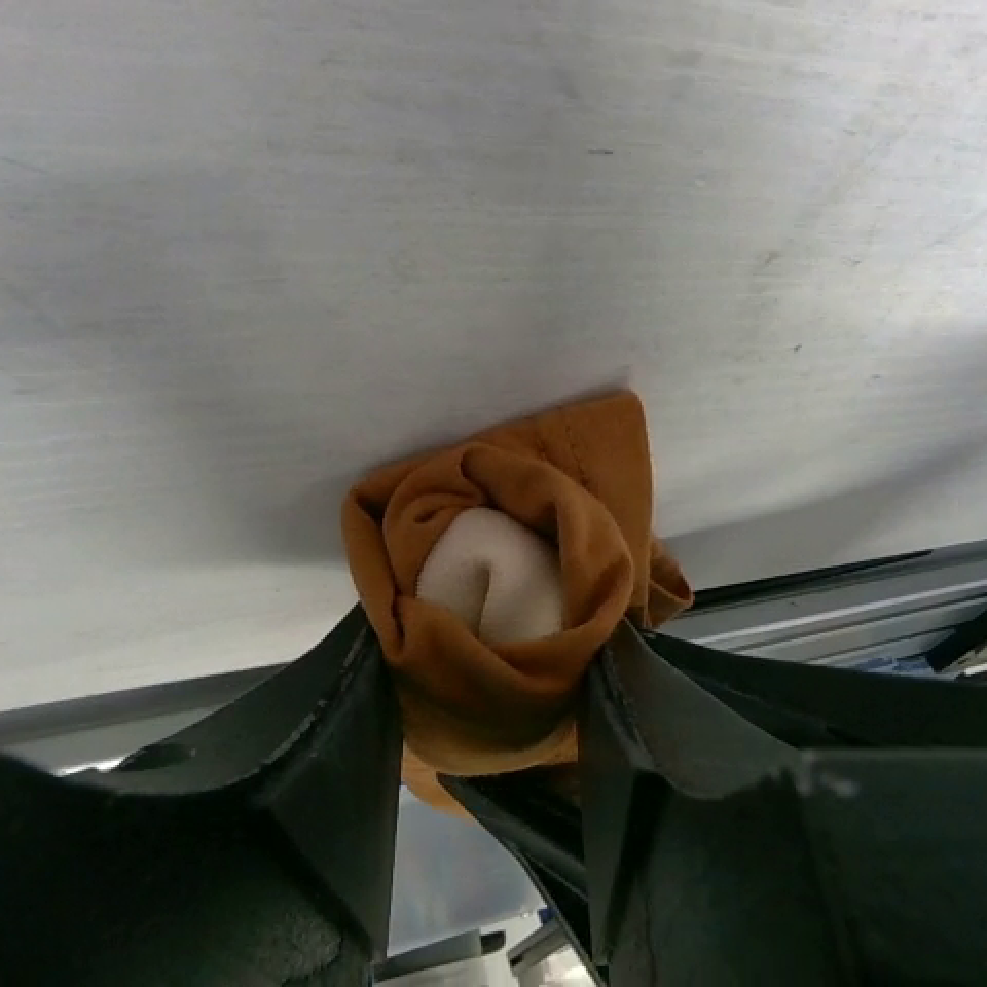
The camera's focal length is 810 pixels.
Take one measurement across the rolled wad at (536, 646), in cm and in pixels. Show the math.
Physical size: about 5.7 cm
Edge pixels: (482, 435), (567, 763)
Size in the image = sqrt((567 - 482)^2 + (763 - 435)^2) = 339 px
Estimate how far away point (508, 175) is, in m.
0.09
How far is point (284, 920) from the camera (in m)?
0.07
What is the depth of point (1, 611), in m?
0.13
